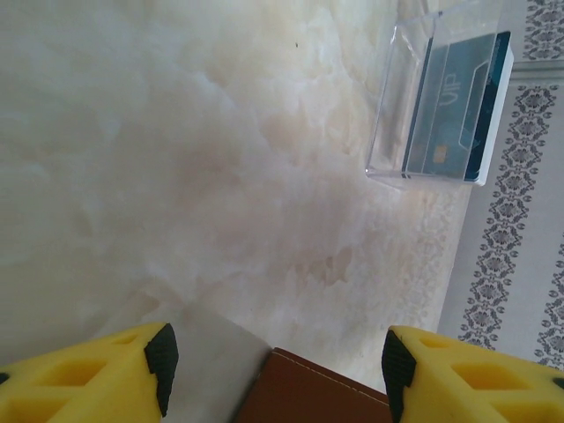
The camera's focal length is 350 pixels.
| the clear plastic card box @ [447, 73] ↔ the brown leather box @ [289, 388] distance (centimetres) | 21.6 |
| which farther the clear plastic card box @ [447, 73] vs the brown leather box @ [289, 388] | clear plastic card box |
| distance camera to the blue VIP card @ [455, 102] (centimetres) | 22.2 |
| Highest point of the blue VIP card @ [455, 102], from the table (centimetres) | 6.4 |
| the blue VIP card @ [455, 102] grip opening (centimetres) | 4.7 |
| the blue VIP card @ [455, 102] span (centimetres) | 8.8 |
